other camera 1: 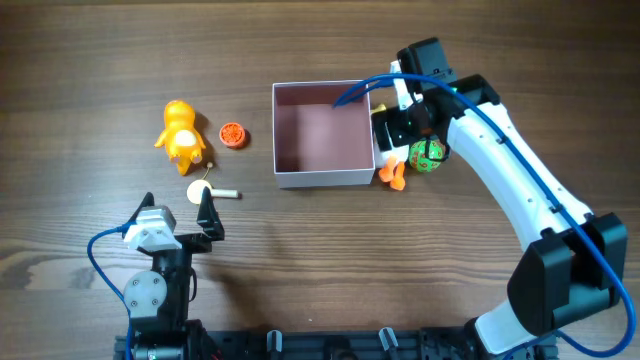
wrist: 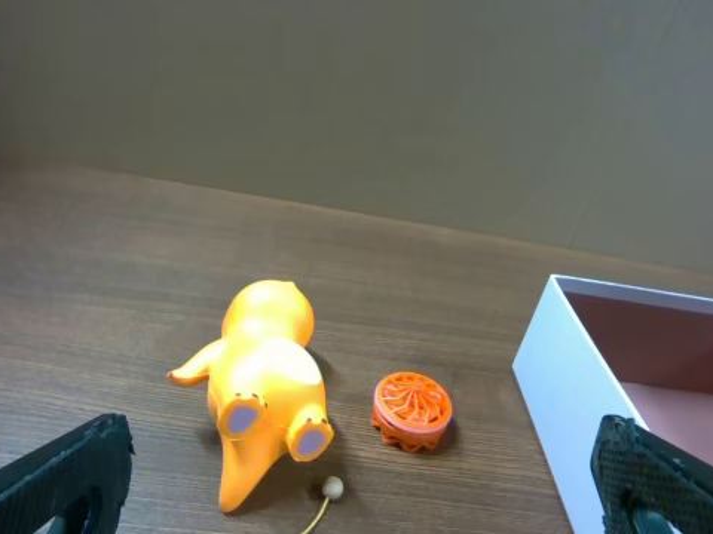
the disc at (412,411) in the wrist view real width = 52 millimetres
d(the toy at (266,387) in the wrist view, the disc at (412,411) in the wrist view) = 107 millimetres
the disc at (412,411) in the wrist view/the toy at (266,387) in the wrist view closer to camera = the toy
